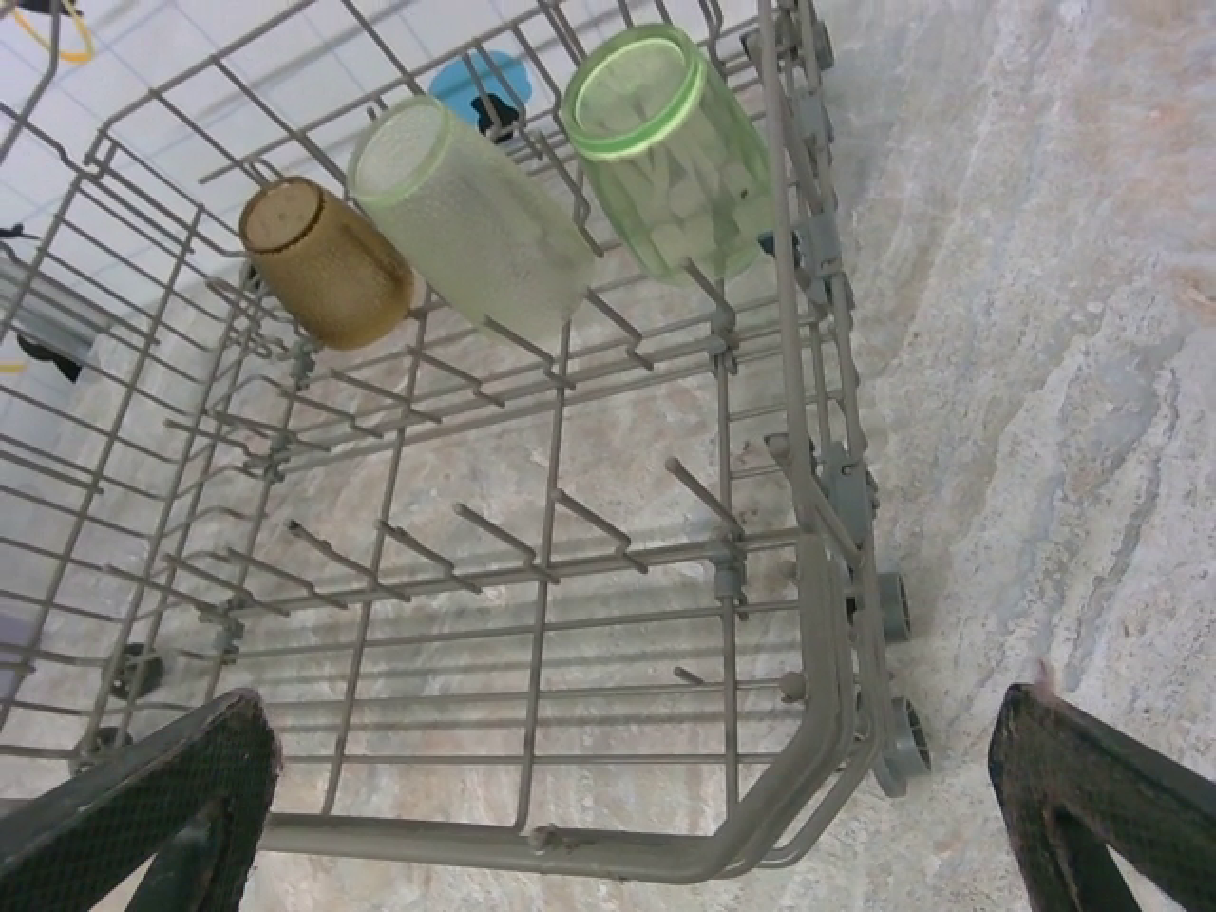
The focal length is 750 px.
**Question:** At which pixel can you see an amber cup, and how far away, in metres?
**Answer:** <327, 263>, 0.390 m

